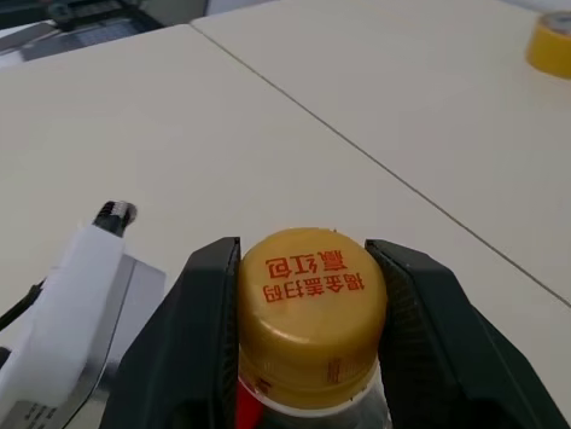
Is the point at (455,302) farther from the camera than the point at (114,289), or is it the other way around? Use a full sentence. Of the two, the point at (455,302) and the point at (114,289), the farther is the point at (114,289).
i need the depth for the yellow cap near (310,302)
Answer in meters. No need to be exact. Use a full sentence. The image puts the yellow cap near (310,302) at a depth of 0.08 m.
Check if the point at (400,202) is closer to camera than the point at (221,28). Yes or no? yes
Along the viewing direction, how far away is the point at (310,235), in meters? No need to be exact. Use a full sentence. The camera is separated from the point at (310,235) by 0.09 m.
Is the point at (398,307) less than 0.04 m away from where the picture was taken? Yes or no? no
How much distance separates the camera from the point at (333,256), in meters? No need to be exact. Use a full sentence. The image puts the point at (333,256) at a depth of 0.09 m.
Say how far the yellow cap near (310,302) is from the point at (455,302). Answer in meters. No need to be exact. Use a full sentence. The yellow cap near (310,302) and the point at (455,302) are 0.02 m apart.
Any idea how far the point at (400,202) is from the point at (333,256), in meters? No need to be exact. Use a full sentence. The point at (333,256) lies at a distance from the point at (400,202) of about 0.26 m.
